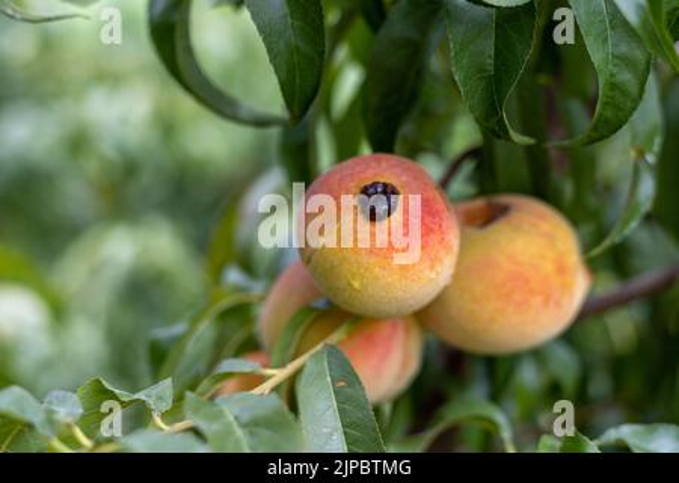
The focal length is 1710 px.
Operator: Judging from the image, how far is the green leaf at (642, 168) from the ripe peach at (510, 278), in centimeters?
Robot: roughly 7.8 centimetres
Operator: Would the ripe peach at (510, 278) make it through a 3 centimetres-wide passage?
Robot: nope
